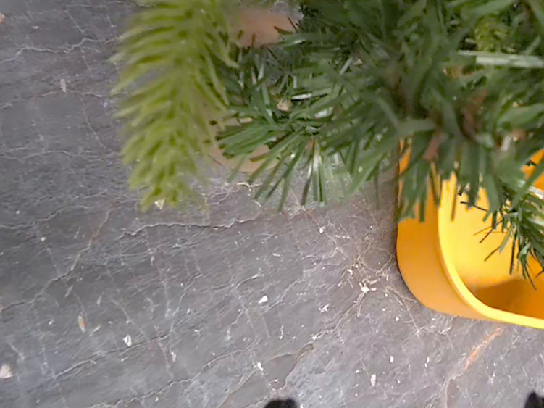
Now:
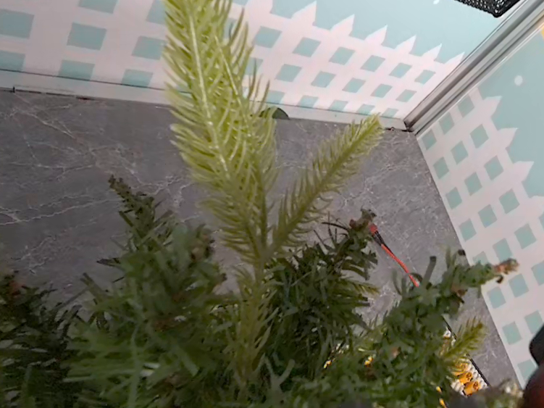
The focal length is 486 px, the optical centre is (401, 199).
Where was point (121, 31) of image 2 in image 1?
out of view
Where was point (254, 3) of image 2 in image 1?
out of view
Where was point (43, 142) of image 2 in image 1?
out of view
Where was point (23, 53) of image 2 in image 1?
out of view
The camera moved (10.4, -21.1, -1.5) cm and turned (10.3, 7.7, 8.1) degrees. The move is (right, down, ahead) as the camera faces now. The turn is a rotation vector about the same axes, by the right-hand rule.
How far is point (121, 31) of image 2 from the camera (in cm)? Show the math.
Match in image 1: out of view, so can't triangulate
Estimated depth ≈ 47.5 cm
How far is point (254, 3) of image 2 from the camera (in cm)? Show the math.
Match in image 1: out of view, so can't triangulate
Estimated depth ≈ 51.2 cm
